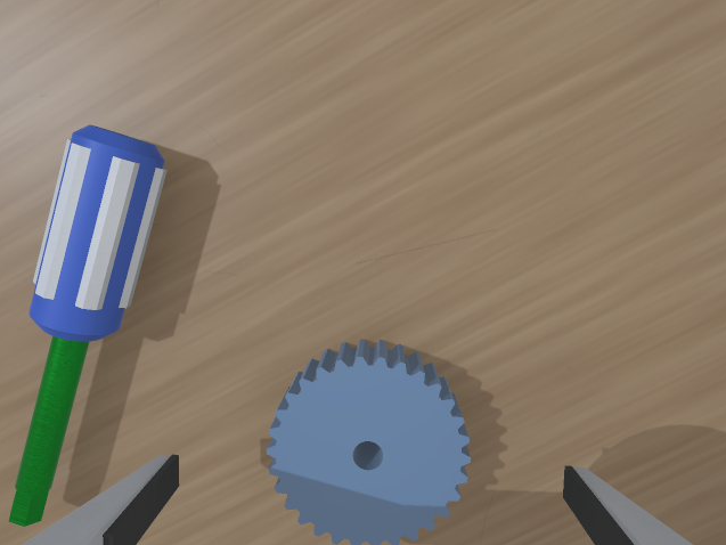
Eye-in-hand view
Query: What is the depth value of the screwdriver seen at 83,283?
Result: 0.127 m
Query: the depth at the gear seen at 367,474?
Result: 0.135 m
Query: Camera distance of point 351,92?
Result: 0.140 m
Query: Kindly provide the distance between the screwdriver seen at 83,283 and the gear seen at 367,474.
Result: 0.084 m
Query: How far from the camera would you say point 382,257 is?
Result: 0.145 m
